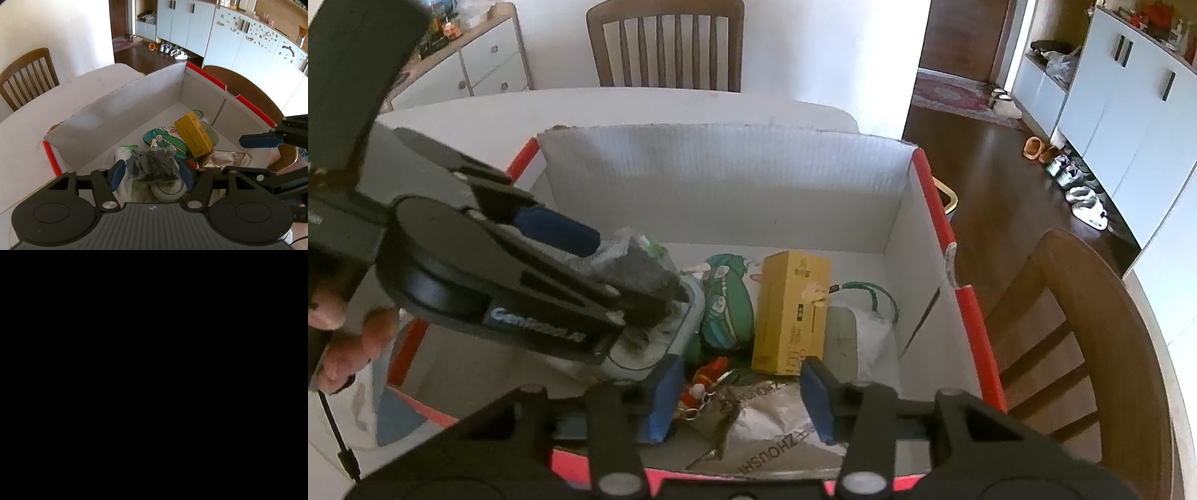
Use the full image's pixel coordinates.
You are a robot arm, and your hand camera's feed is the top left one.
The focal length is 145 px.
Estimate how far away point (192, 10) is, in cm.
134.0
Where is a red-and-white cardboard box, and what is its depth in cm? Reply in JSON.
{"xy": [119, 115], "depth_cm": 22.9}
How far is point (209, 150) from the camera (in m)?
0.213
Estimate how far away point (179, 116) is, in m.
0.311
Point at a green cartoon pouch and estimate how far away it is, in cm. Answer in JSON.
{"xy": [165, 141], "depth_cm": 22.8}
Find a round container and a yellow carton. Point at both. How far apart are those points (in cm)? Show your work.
Round container: pixel (168, 189), depth ≈ 17.5 cm
Yellow carton: pixel (193, 135), depth ≈ 21.8 cm
Difference across the image ≈ 8.1 cm
Depth difference = 21.8 − 17.5 = 4.3 cm
Total distance = √(difference across the image² + depth difference²) = √(8.1² + 4.3²) = 9.2 cm
